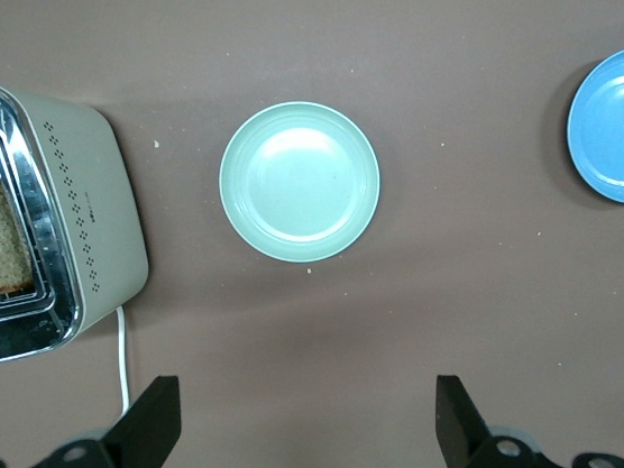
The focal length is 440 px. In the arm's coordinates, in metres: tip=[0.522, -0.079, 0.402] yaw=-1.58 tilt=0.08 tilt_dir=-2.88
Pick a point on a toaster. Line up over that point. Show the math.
Toaster: at (53, 153)
Where the gripper would land: (322, 218)
Error right in the picture ≈ -0.245 m
Error up in the picture ≈ 0.090 m
Picture right, in the arm's axes = (cos(yaw), sin(yaw)) = (cos(-1.58), sin(-1.58)) = (-0.009, -1.000)
Picture up, in the arm's axes = (-sin(yaw), cos(yaw)) = (1.000, -0.009)
Move = error right · picture right + error up · picture up = -0.245 · (-0.009, -1.000) + 0.090 · (1.000, -0.009) = (0.092, 0.244) m
New position = tip + move = (0.522, -0.079) + (0.092, 0.244) = (0.614, 0.165) m
Length of the move = √(0.092² + 0.244²) = 0.261 m
Already lined up (within 0.02 m)? 0.261 ≥ 0.02, so no
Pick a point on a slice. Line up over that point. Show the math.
Slice: at (2, 265)
Where the gripper would land: (322, 218)
Error right in the picture ≈ -0.277 m
Error up in the picture ≈ -0.006 m
Picture right, in the arm's axes = (cos(yaw), sin(yaw)) = (cos(-1.58), sin(-1.58)) = (-0.009, -1.000)
Picture up, in the arm's axes = (-sin(yaw), cos(yaw)) = (1.000, -0.009)
Move = error right · picture right + error up · picture up = -0.277 · (-0.009, -1.000) + (-0.006) · (1.000, -0.009) = (-0.004, 0.277) m
New position = tip + move = (0.522, -0.079) + (-0.004, 0.277) = (0.518, 0.198) m
Length of the move = √((-0.004)² + 0.277²) = 0.277 m
Already lined up (within 0.02 m)? 0.277 ≥ 0.02, so no
